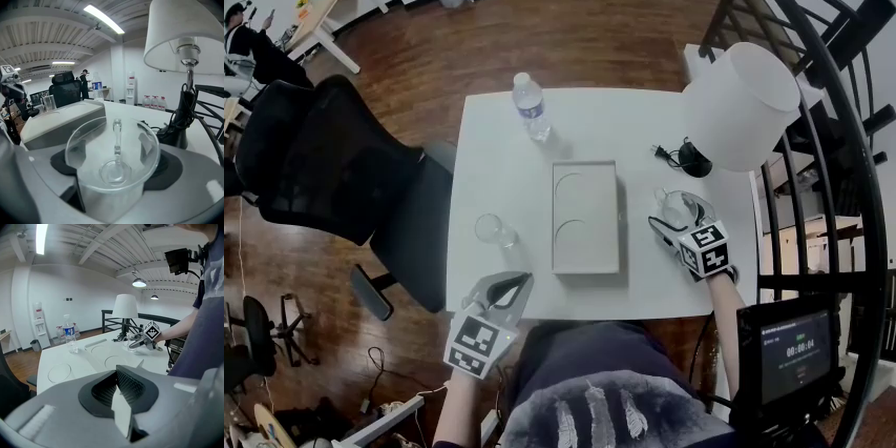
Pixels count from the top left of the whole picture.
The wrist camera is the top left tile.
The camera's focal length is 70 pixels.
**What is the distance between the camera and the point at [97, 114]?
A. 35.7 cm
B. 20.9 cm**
B

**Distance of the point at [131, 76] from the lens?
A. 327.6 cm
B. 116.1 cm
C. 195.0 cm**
C

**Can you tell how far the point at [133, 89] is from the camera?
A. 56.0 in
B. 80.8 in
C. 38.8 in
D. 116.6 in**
B

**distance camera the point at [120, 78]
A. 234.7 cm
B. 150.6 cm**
A

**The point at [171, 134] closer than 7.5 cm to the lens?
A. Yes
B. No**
B

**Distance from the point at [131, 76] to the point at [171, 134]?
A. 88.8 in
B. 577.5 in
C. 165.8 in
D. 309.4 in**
A

